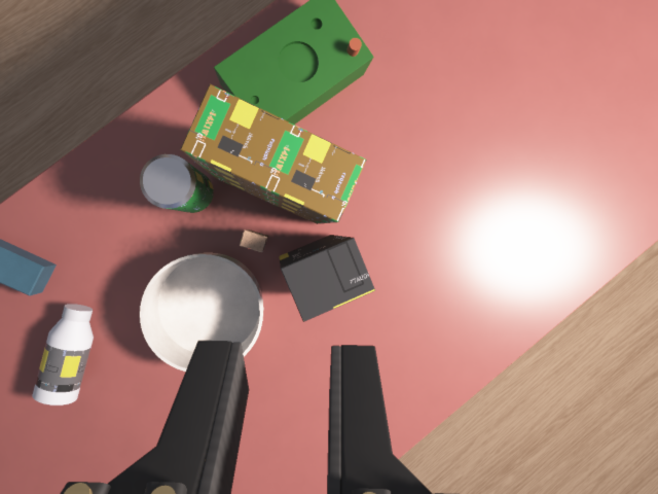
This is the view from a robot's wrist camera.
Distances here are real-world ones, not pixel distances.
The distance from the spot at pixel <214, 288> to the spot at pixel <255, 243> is 12 centimeters.
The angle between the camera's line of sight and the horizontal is 83 deg.
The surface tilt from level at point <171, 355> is 89 deg.
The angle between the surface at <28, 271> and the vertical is 90 deg.
